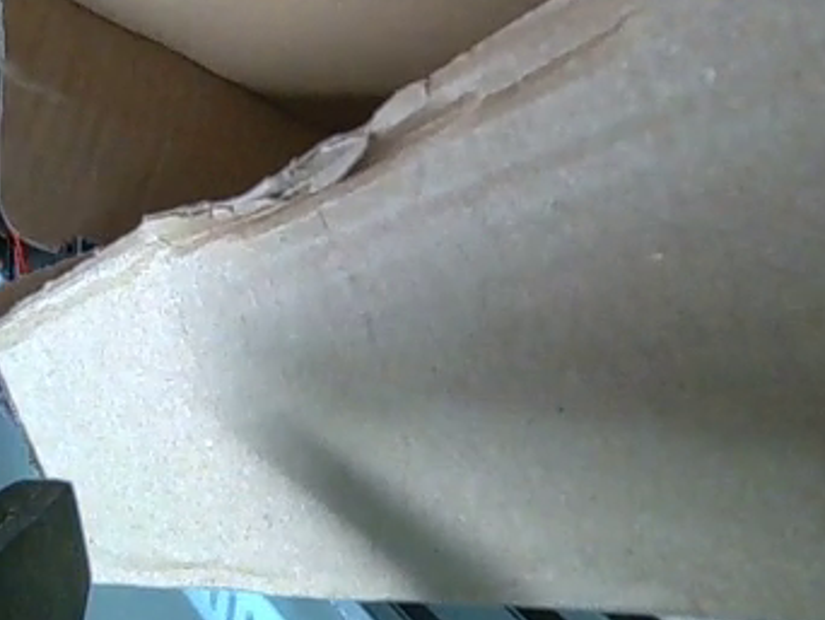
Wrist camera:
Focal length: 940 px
Operator: Is the cardboard at 746,293 left or right of the gripper, and by how much (cm)?
Robot: 2.2 centimetres to the right, approximately.
Operator: I'd like the distance from the camera to the cardboard at 746,293. Use cm.
Robot: That's 6.5 centimetres.
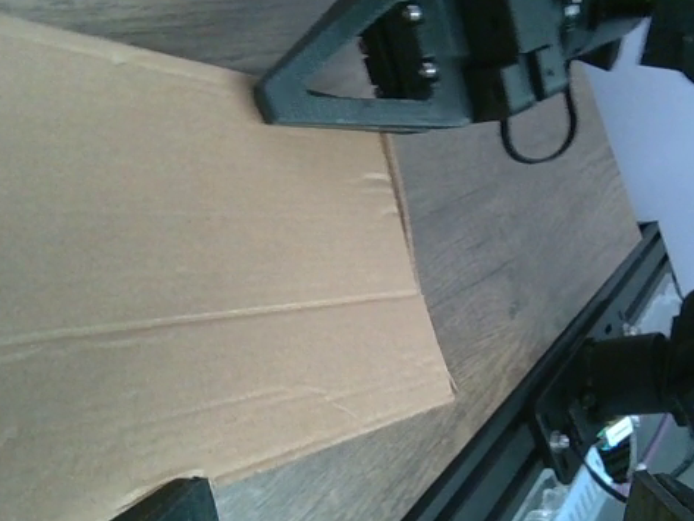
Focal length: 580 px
Operator: Is the cardboard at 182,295 left or right of the gripper, and by how much (cm)?
Robot: 7.3 centimetres to the left, approximately.
Operator: I'd like the distance from the camera to the cardboard. Use cm.
Robot: That's 17.6 centimetres.
